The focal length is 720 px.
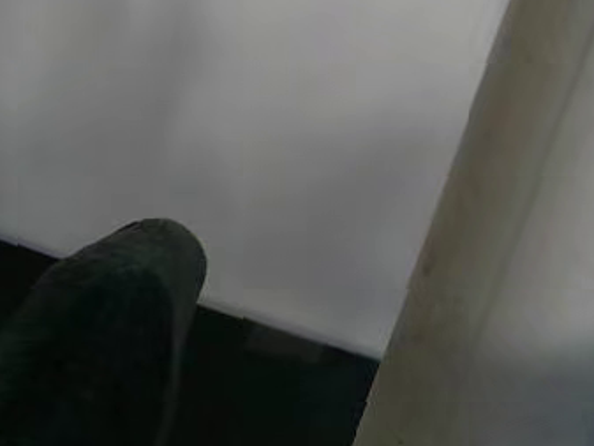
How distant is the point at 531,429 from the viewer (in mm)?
80

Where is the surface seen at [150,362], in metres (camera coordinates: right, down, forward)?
(-0.015, 0.014, 0.080)

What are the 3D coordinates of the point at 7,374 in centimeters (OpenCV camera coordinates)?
(-2.5, 1.3, 6.8)

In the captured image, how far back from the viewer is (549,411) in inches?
3.09

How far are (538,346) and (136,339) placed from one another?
0.042 meters

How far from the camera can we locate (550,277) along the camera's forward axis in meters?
0.074

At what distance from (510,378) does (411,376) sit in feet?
0.043

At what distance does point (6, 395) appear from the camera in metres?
0.066

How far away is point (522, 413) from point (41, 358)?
1.97 inches

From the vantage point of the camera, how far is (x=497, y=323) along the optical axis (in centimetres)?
8.0

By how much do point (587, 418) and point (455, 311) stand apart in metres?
0.018

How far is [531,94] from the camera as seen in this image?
0.075 metres

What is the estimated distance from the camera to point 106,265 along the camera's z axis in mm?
83

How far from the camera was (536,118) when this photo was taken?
0.245 ft

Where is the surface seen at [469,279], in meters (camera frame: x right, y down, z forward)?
(0.020, 0.006, 0.083)

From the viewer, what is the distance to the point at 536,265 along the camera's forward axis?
0.075 m

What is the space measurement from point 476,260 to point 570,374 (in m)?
0.016
